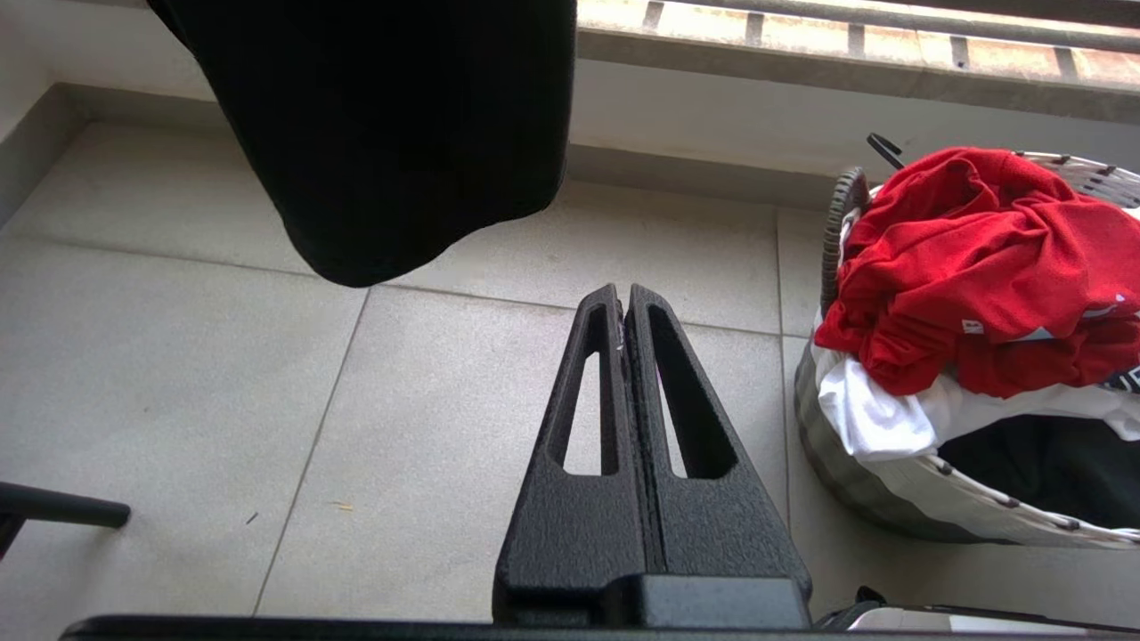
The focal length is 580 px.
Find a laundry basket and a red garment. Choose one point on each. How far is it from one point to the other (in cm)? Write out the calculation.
Laundry basket: at (912, 495), depth ≈ 50.3 cm
Red garment: at (995, 256), depth ≈ 38.6 cm
Offset in the image plane ≈ 19.7 cm
Depth offset = 50.3 - 38.6 = 11.7 cm
Distance = sqrt(offset in the image plane^2 + depth offset^2) = sqrt(19.7^2 + 11.7^2) = 22.9 cm
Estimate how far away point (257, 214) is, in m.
0.923
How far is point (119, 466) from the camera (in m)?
0.747
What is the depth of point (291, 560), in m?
0.700
